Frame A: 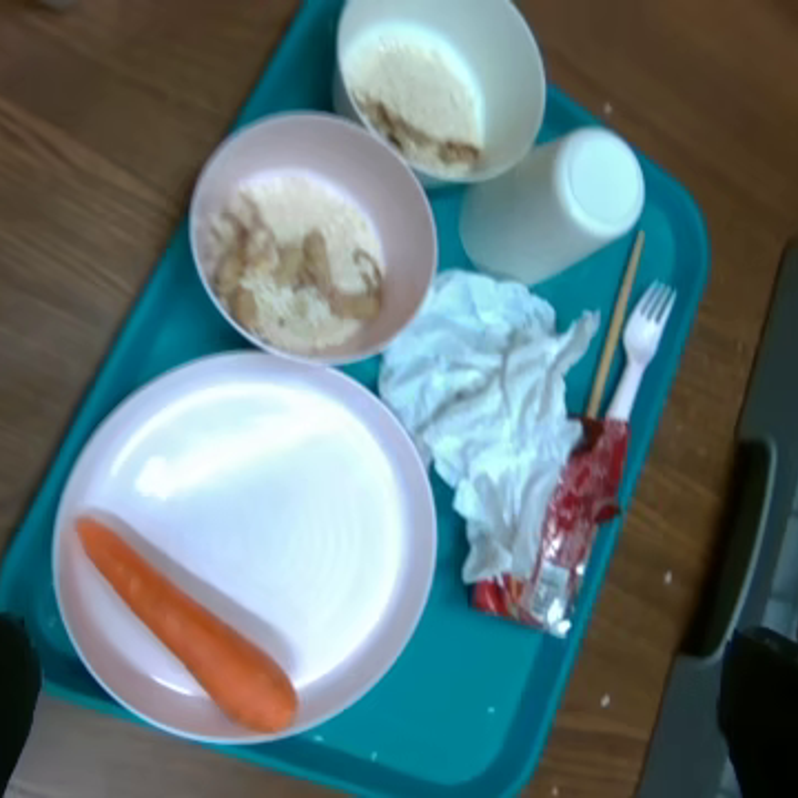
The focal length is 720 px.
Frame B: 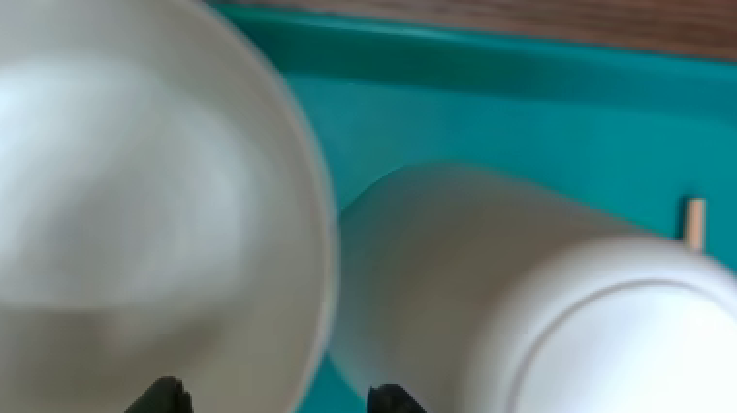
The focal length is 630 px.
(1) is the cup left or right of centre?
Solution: left
